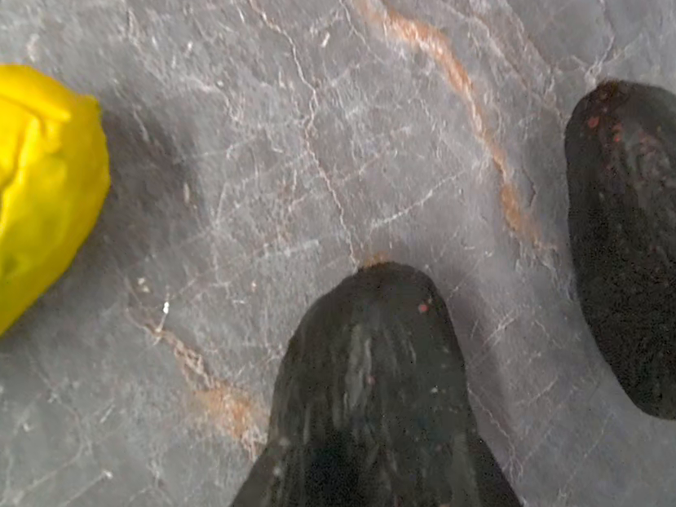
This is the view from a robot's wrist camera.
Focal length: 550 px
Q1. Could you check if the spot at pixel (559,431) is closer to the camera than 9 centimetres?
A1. No

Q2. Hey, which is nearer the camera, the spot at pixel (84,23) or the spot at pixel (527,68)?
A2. The spot at pixel (84,23)

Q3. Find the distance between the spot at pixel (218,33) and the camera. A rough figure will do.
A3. 15 centimetres

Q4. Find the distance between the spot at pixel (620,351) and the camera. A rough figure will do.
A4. 16 centimetres

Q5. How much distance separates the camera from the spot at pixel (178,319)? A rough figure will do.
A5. 15 centimetres

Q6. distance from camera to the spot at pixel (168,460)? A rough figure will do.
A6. 15 centimetres

